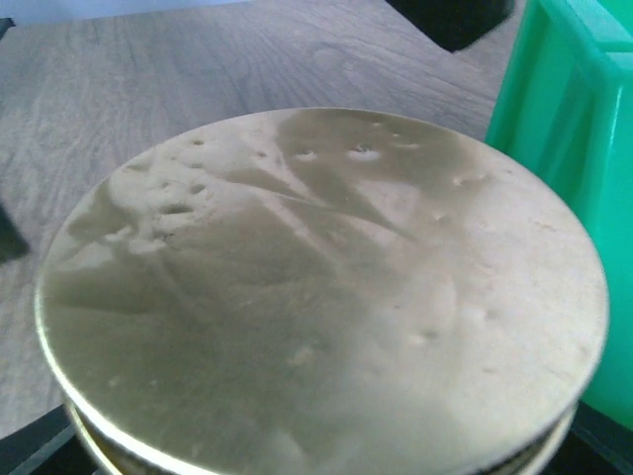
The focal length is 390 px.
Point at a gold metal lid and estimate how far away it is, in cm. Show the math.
Location: (302, 291)
Edge pixels: (37, 291), (605, 291)
Size in the image = 605 - 37 = 568 px
True size ≈ 7.5 cm
Distance = focal length · true size / size in the image = 390 · 7.5 / 568 = 5.1 cm
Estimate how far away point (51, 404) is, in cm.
10.9
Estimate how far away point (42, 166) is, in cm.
20.4
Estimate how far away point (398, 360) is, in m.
0.043
